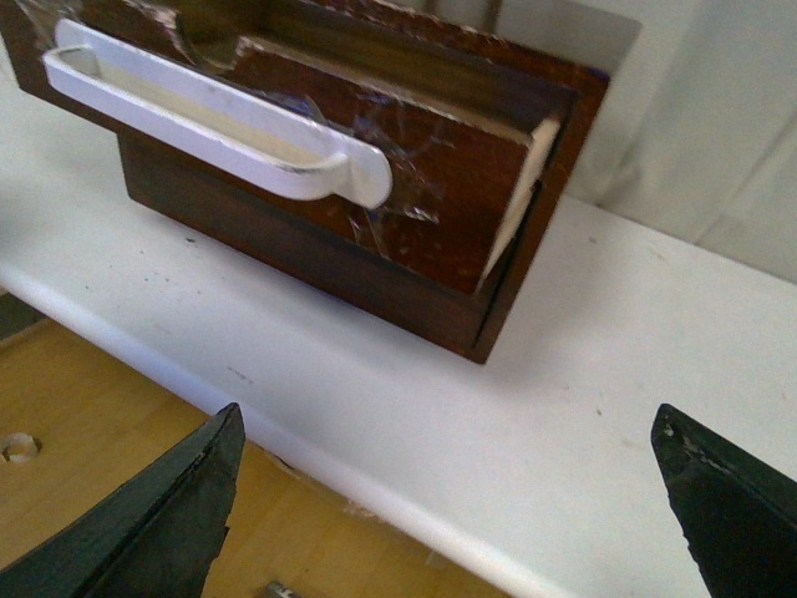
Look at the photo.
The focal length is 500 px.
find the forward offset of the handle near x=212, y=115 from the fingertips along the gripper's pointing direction 18.0 cm
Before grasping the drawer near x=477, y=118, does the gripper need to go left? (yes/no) no
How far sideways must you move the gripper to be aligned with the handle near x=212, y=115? left: 10.0 cm
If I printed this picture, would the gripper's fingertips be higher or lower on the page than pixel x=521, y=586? higher
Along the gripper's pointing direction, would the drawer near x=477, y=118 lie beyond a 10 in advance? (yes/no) no
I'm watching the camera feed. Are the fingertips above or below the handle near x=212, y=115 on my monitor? below
